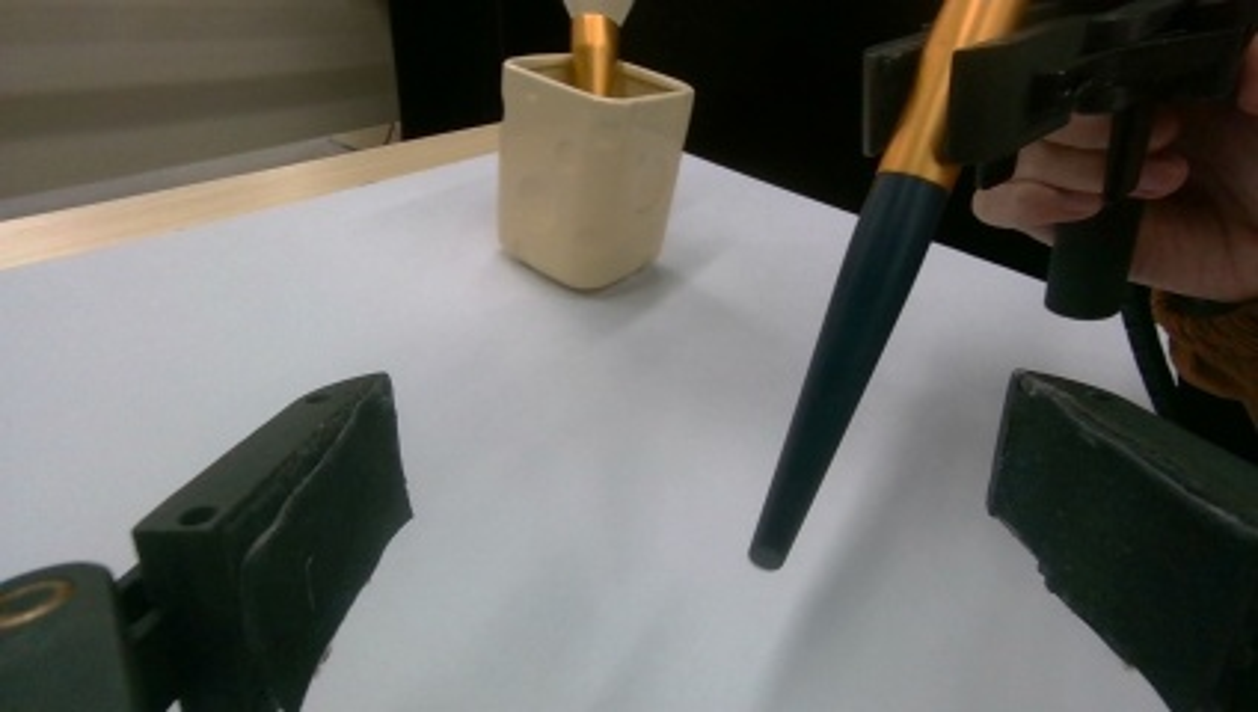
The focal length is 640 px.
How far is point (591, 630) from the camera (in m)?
0.200
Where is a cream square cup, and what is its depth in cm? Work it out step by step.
Location: (588, 146)
Endpoints: (568, 284), (596, 97)
Apparent span = √((596 - 568)² + (284 - 97)²) = 189 px
Real span ≈ 10.0 cm
Depth = focal length · real span / apparent span = 640 · 10.0 / 189 = 33.9 cm
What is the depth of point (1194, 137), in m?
0.207
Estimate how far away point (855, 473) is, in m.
0.278
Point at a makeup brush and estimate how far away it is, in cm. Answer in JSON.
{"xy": [603, 51], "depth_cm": 35.1}
